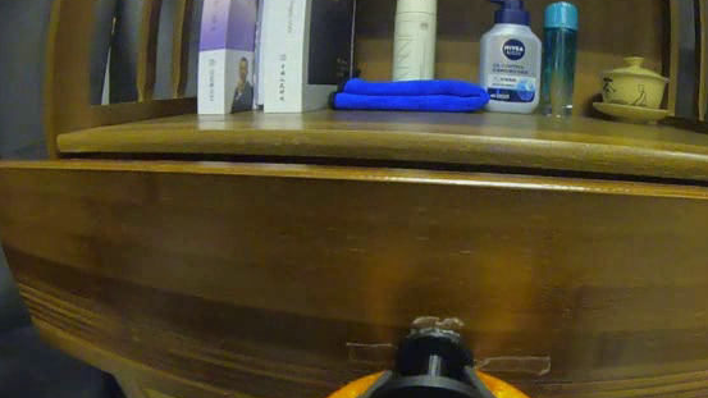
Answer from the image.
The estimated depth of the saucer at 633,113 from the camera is 35.4cm.
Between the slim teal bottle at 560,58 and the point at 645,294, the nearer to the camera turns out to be the point at 645,294.
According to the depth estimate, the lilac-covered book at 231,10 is 32.6cm from the camera.
